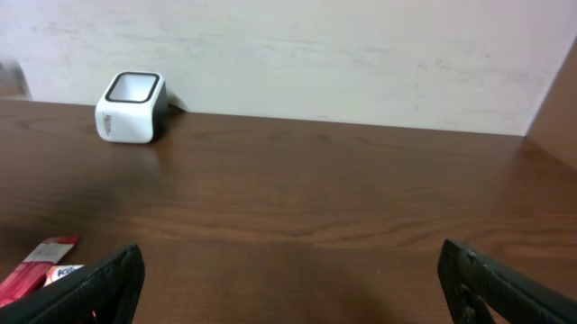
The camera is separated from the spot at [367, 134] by 22.5 inches.
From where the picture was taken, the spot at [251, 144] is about 19.7 inches away.
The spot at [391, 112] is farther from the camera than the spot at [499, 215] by 8.2 inches.
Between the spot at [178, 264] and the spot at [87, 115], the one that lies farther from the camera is the spot at [87, 115].
